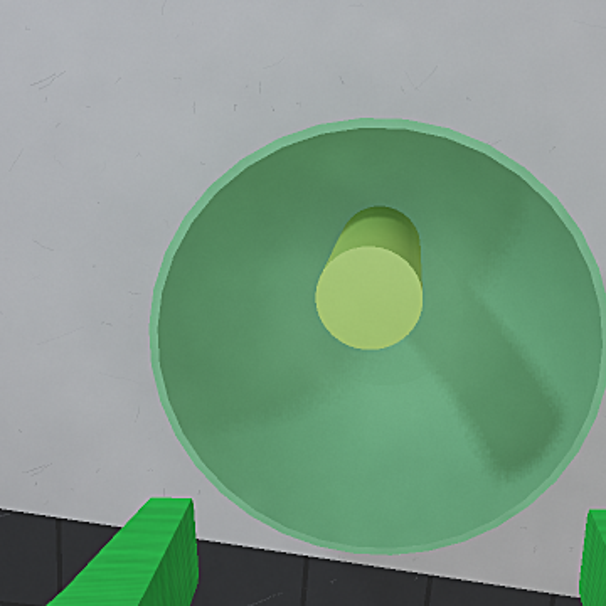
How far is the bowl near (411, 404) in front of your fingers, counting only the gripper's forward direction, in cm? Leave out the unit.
17.8
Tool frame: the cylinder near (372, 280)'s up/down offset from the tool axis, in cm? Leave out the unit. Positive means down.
-1.6
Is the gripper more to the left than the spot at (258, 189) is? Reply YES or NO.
NO
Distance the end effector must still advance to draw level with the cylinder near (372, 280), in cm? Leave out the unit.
10.4
